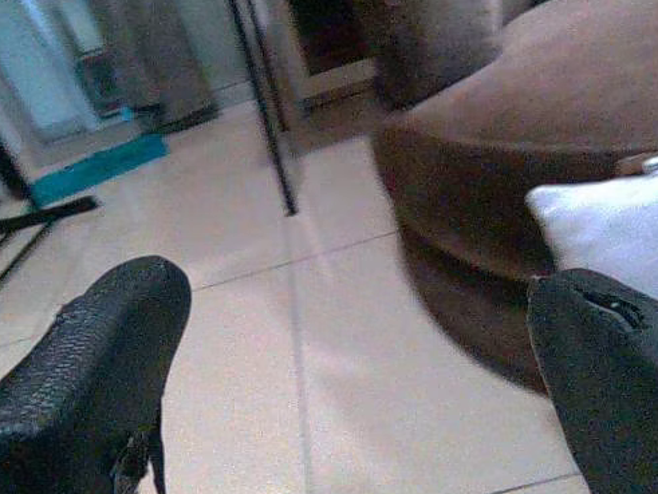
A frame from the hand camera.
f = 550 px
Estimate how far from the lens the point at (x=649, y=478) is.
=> ~6.8cm
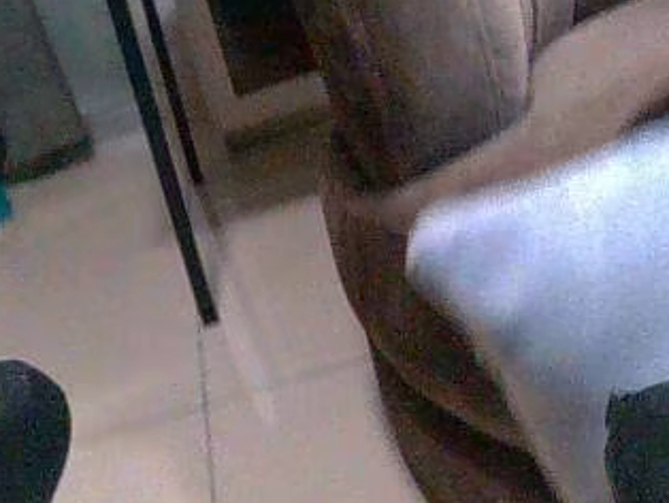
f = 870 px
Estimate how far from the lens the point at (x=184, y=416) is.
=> ~102.0cm
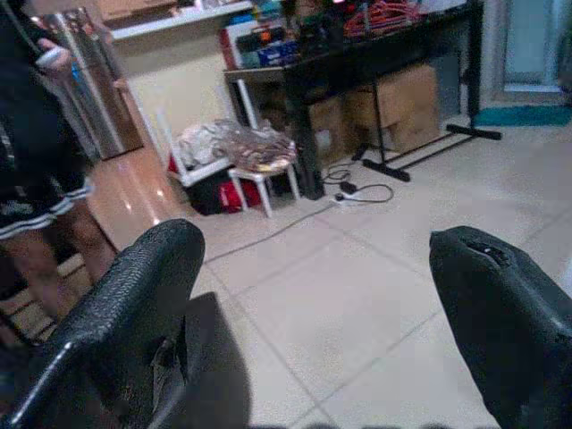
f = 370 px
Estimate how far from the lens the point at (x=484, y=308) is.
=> ~7.6cm
